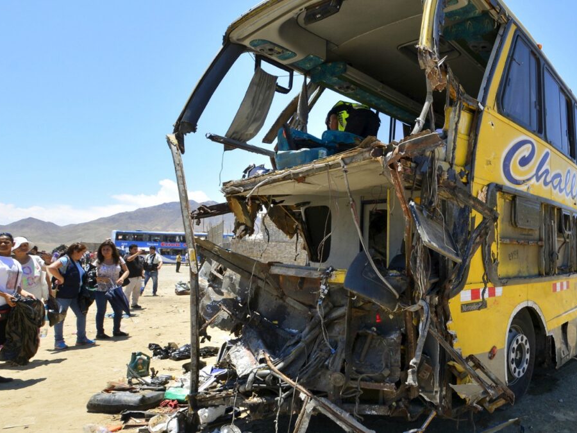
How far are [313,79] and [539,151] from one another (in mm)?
2857

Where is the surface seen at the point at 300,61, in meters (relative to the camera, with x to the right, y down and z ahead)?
(0.14, -1.89, 5.34)

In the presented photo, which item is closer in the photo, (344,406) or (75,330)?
(344,406)

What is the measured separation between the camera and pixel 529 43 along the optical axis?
483cm

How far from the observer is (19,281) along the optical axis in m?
5.66

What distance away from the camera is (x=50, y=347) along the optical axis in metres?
7.59

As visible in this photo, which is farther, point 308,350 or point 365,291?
point 308,350

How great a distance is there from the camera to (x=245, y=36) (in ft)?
15.3

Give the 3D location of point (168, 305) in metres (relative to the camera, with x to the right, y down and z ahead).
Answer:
(-3.62, 2.68, 13.17)

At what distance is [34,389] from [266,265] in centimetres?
331

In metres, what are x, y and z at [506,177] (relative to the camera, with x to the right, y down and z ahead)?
(2.14, -0.38, 4.32)

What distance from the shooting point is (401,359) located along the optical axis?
142 inches

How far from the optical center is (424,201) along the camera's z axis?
3.30m

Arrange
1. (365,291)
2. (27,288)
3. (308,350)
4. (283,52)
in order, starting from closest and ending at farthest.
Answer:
(365,291), (308,350), (283,52), (27,288)

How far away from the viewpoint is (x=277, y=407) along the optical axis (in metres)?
3.62

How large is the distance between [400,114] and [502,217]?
9.54 ft

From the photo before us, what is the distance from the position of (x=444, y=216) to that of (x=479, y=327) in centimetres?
111

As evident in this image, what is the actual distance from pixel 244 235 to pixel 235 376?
186 cm

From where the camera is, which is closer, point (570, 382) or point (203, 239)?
point (203, 239)

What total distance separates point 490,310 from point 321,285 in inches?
61.9

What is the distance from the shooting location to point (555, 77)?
226 inches

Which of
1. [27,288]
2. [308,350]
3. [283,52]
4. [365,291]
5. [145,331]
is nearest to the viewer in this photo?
[365,291]

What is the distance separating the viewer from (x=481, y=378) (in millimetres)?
3629
